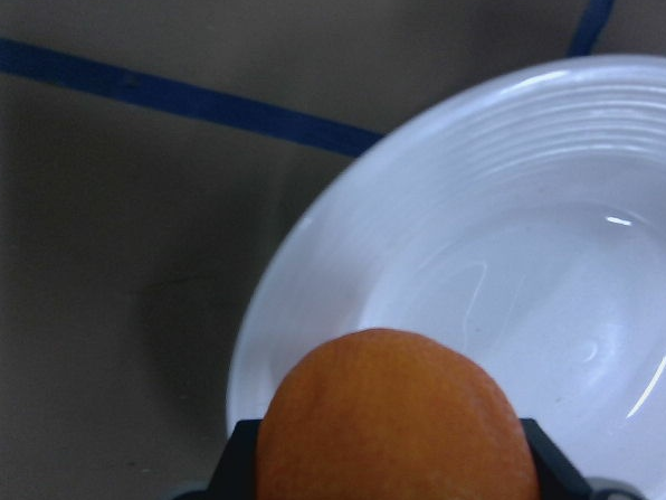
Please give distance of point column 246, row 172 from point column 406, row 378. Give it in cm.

9.0 centimetres.

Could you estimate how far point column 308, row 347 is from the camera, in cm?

17.0 centimetres.

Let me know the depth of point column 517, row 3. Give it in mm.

167 millimetres.

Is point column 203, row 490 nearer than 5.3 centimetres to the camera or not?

No.

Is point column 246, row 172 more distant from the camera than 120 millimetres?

Yes.

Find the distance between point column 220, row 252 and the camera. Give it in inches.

7.3 inches.

